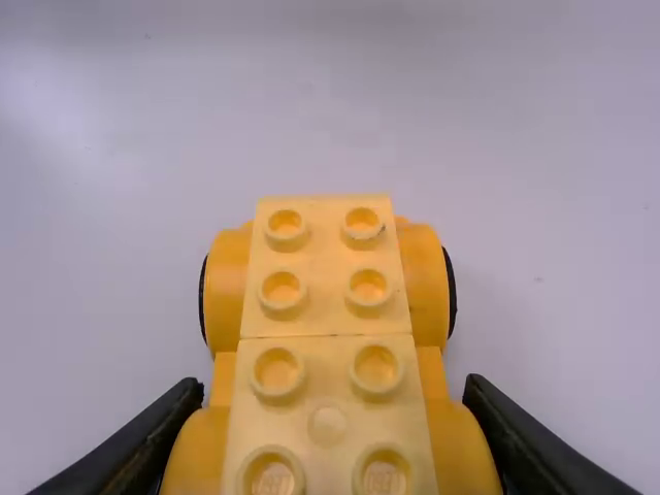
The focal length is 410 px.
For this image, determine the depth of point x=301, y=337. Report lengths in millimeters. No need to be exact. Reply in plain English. Looks like 73 millimetres.
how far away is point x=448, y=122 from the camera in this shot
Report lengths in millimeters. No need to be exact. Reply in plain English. It's roughly 180 millimetres from the lens.
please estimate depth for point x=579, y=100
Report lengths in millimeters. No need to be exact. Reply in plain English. Approximately 189 millimetres.
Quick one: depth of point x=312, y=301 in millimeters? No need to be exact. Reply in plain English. Looks like 77 millimetres.
